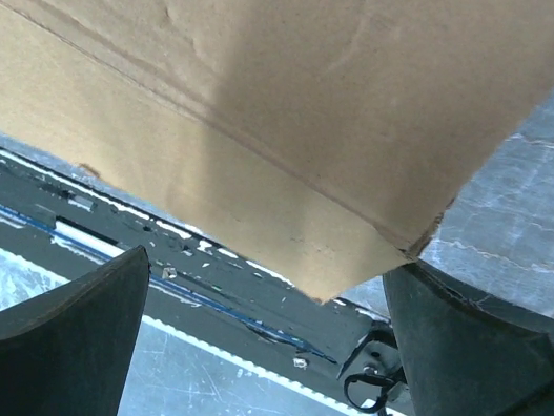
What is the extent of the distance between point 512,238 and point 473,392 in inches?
6.17

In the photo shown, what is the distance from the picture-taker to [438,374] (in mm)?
102

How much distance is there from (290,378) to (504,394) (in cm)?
29.2

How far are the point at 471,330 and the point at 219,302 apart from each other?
253 mm

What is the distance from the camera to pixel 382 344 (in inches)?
11.11

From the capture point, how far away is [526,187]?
0.20 m

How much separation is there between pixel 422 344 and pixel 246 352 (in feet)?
0.83

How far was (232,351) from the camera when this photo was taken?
0.35 m

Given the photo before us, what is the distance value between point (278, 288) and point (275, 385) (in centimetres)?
12.0

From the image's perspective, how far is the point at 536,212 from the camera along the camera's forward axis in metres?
0.20

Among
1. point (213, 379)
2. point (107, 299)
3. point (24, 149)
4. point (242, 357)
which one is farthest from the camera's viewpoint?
point (213, 379)

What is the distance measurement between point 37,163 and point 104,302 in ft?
0.75

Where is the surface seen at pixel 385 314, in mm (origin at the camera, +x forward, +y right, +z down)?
(276, 73, 72)

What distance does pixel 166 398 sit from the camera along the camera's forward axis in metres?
0.44

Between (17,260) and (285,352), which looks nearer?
(285,352)

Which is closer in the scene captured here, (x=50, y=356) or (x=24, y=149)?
(x=50, y=356)

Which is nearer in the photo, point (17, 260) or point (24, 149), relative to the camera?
point (24, 149)

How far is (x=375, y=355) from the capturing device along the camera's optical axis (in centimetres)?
29.1

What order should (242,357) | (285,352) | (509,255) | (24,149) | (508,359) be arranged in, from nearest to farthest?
1. (508,359)
2. (509,255)
3. (24,149)
4. (285,352)
5. (242,357)

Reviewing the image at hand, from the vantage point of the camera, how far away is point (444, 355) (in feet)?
0.32

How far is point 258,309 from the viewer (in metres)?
0.31

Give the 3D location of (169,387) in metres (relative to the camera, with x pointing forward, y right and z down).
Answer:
(0.420, -0.111, 0.186)

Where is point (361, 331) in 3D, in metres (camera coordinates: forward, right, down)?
(0.290, 0.059, 0.087)
